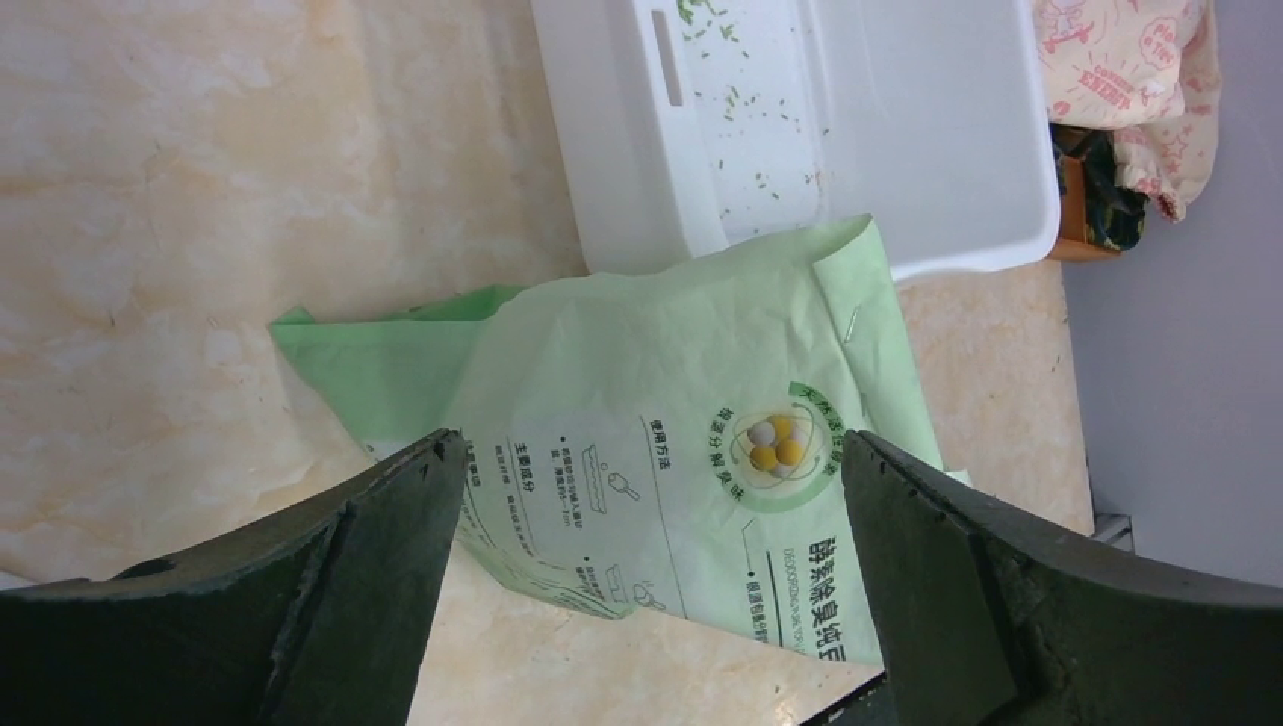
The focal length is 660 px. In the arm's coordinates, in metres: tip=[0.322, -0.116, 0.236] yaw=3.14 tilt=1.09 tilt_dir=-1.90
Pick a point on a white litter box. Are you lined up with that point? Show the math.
White litter box: pixel (763, 117)
Spot straight below the gripper: (521, 448)
Error right in the image: about 0.228 m
Error up in the image: about 0.243 m
Image right, in the arm's axes = (cos(yaw), sin(yaw)) = (cos(3.14), sin(3.14)) = (-1.000, 0.002)
Image up, in the arm's axes = (-sin(yaw), cos(yaw)) = (-0.002, -1.000)
Move = error right * image right + error up * image up = 0.228 * (-1.000, 0.002) + 0.243 * (-0.002, -1.000) = (-0.228, -0.243) m
Target = tip + move = (0.322, -0.116) + (-0.228, -0.243) = (0.094, -0.359) m
Length of the move = sqrt((-0.228)^2 + (-0.243)^2) = 0.333 m
Lined up (within 0.02 m)? 0.333 >= 0.02, so no
